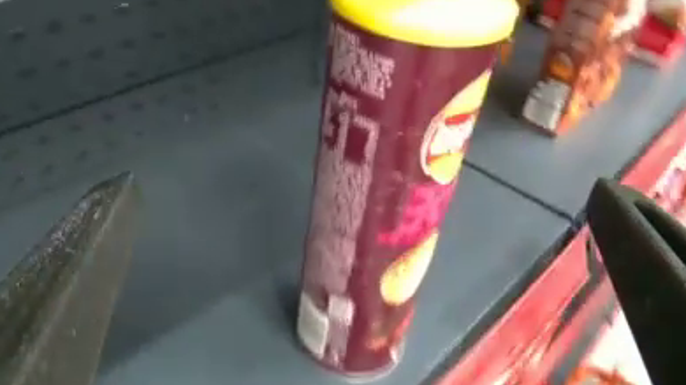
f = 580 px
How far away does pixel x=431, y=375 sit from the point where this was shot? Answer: Around 33.8 centimeters.
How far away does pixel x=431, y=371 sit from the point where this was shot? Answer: Around 33.9 centimeters.
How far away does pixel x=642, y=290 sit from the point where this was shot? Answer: Around 10.6 centimeters.
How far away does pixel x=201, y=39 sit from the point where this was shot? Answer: Around 46.1 centimeters.
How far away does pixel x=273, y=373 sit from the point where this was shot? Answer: Around 31.4 centimeters.
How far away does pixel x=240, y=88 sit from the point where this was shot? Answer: Around 50.7 centimeters.
